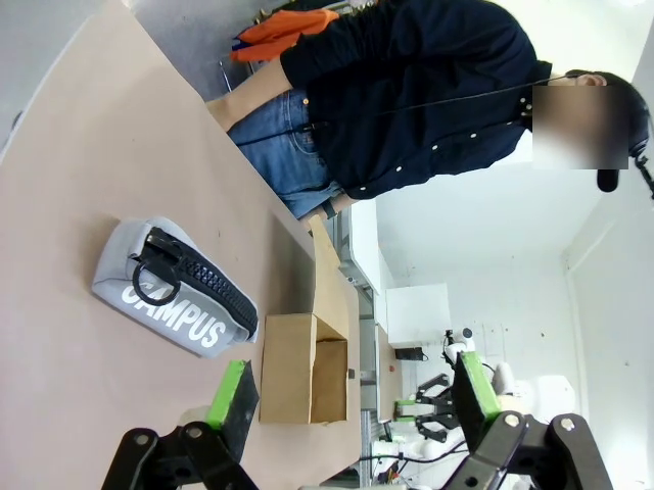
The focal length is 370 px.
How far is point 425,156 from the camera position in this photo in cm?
76.1

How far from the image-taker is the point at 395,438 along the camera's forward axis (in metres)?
2.283

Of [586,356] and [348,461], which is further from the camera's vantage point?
[586,356]

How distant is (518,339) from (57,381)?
3.590m

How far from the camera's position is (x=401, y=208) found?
2.729 metres

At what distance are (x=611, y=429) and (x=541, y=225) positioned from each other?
187.3cm

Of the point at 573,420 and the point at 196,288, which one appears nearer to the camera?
the point at 573,420

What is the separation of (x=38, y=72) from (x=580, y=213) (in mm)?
3484

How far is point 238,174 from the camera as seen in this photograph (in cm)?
58.8

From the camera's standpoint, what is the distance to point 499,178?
7.623 feet

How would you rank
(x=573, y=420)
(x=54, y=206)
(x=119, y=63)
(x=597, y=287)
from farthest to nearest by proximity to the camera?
1. (x=597, y=287)
2. (x=119, y=63)
3. (x=54, y=206)
4. (x=573, y=420)

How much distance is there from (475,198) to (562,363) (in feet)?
6.133

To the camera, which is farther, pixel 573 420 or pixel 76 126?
pixel 76 126

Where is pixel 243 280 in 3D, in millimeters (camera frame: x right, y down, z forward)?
(-132, 46, 567)

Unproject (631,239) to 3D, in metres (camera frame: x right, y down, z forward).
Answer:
(2.170, -0.080, 2.014)

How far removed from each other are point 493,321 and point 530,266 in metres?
0.673

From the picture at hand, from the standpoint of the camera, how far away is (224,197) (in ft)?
1.771

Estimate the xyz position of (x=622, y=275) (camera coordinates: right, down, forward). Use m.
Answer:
(2.225, 0.185, 2.157)

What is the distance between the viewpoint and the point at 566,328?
2.986 meters

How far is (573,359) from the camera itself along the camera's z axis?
9.389ft

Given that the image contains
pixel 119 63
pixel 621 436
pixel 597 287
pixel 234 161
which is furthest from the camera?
pixel 597 287

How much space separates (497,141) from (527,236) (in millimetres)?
2617

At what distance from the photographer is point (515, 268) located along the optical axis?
3339 millimetres
